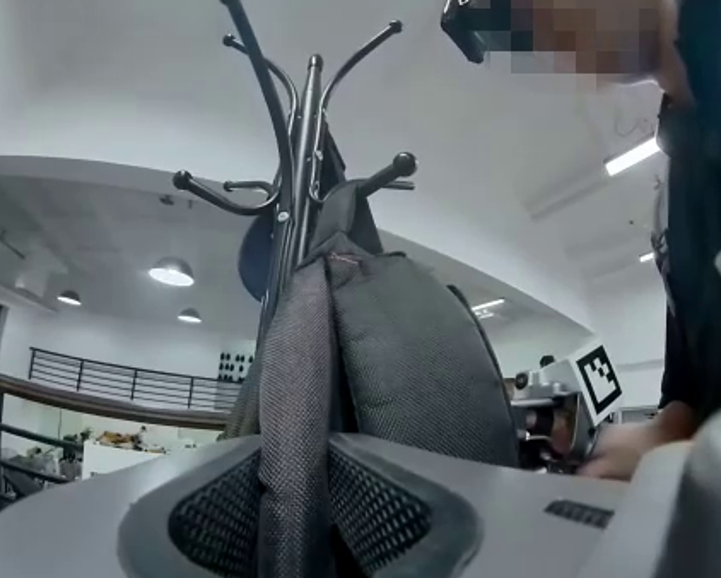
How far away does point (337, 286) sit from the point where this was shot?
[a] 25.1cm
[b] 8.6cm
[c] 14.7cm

[c]

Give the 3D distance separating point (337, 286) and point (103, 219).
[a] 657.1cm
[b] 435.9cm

[b]

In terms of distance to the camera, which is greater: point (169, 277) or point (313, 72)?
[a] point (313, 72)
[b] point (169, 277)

[b]

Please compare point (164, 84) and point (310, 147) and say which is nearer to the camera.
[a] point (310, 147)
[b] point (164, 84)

[a]

